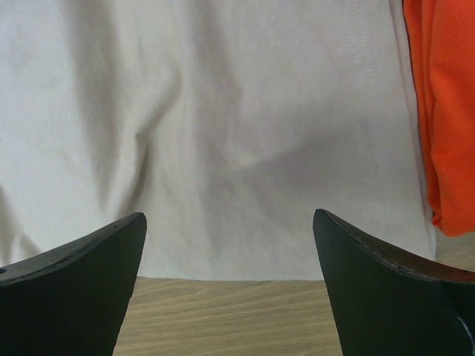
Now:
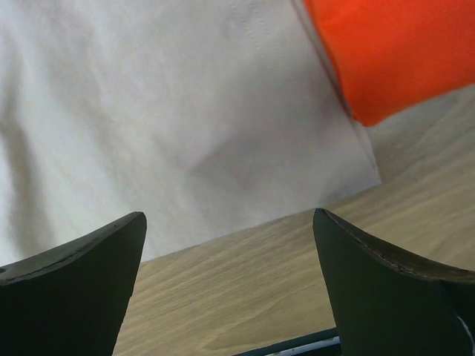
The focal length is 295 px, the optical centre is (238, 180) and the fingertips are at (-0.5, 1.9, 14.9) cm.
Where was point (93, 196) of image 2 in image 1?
[181, 212]
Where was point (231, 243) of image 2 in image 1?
[289, 291]
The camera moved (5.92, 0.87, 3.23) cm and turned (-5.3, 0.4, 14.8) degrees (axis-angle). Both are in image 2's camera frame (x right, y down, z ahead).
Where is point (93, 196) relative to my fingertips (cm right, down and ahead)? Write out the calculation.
Match in image 1: (181, 212)
Lens distortion: small
Corrected for the turn = (181, 212) rotated by (5.3, -0.4, -14.8) degrees = (186, 199)
Disparity in x = 186 - 93 = 93 px
Pixels from centre = 186 - 238 = -52 px
Depth = (focal length * move right - pixels from centre * move ahead) / disparity = (295 * 5.92 - (-52) * 3.23) / 93 = (1746.4 - (-167.96)) / 93 = 1914.36 / 93 = 20.6 cm
Right of the camera: about -10.3 cm
Down from the camera: about 1.1 cm
Offset = (right, down, depth) - fingertips = (-10.3, 1.1, 20.6) - (-0.5, 1.9, 14.9) = (-9.8, -0.8, 5.7) cm
Between the fingers? no
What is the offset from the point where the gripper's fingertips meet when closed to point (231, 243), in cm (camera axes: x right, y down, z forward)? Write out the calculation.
Match in image 1: (289, 291)
Lens distortion: small
Corrected for the turn = (289, 291) rotated by (5.3, -0.4, -14.8) degrees = (308, 245)
Disparity in x = 308 - 231 = 77 px
Pixels from centre = 308 - 238 = 70 px
Depth = (focal length * move right - pixels from centre * move ahead) / disparity = (295 * 5.92 - 70 * 3.23) / 77 = (1746.4 - 226.1) / 77 = 1520.3 / 77 = 19.7 cm
Right of the camera = (x - centre x) * depth / focal length = (231 - 238) * 19.7 / 295 = -0.5 cm
Down from the camera = (y - centre y) * depth / focal length = (243 - 180) * 19.7 / 295 = 4.2 cm
Offset = (right, down, depth) - fingertips = (-0.5, 4.2, 19.7) - (-0.5, 1.9, 14.9) = (0.0, 2.3, 4.8) cm
Between the fingers? no
